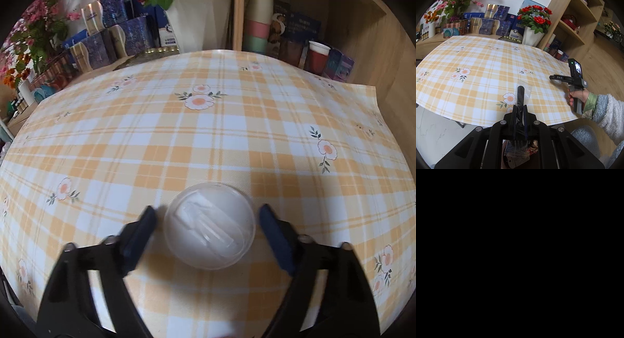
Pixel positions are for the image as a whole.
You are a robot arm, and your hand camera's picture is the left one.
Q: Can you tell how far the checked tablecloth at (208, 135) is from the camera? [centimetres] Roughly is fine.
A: 17
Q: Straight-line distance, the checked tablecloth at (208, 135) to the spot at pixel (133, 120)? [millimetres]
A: 103
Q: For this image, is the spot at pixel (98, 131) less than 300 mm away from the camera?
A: yep
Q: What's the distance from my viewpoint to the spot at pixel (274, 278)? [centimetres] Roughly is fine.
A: 9
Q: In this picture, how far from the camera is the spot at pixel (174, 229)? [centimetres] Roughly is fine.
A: 11
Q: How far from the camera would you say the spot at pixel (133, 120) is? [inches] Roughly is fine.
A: 7
